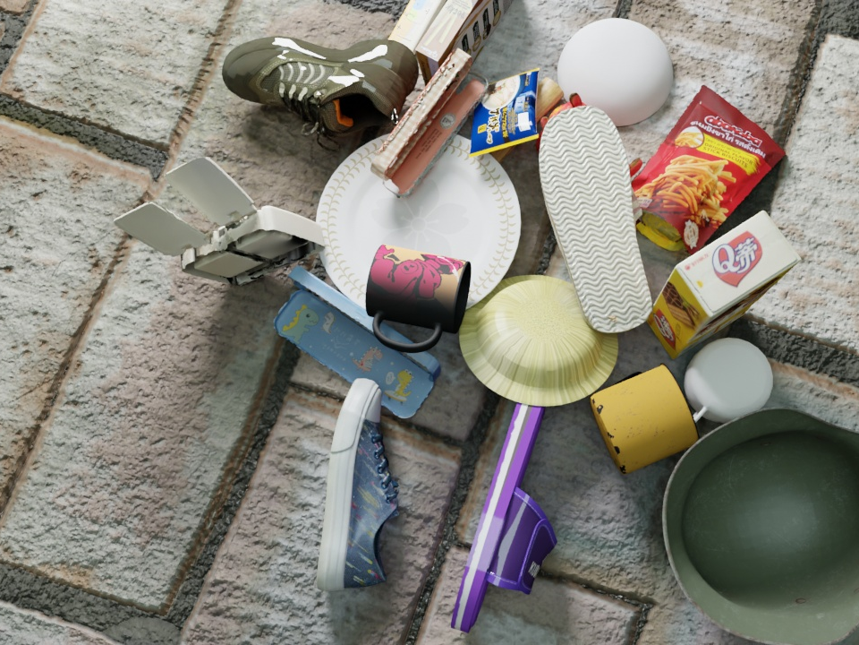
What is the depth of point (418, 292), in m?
0.858
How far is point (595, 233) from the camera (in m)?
0.917
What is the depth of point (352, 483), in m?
0.875
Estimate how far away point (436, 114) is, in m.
0.943
